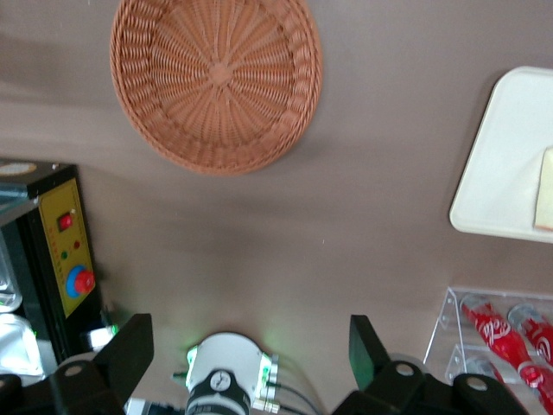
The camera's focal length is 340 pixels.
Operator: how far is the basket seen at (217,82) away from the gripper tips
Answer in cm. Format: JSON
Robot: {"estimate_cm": 43.3}
